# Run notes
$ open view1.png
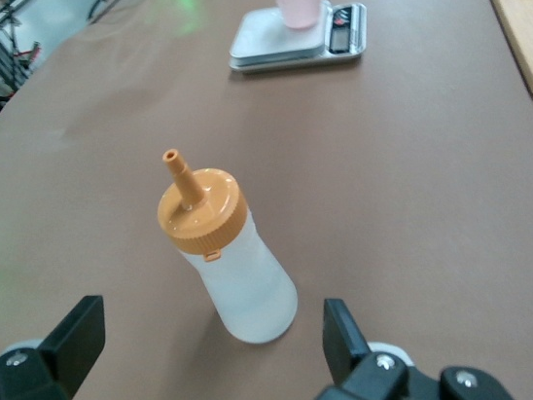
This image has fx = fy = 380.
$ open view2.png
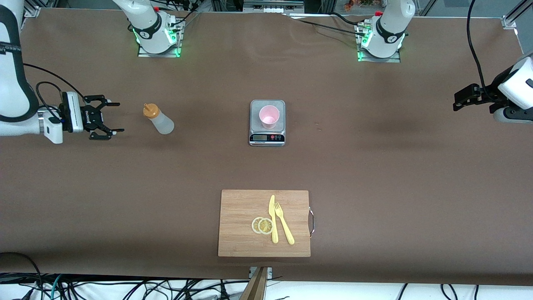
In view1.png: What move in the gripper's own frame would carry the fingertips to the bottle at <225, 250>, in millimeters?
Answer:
right 1 millimetre / up 4 millimetres / forward 62 millimetres
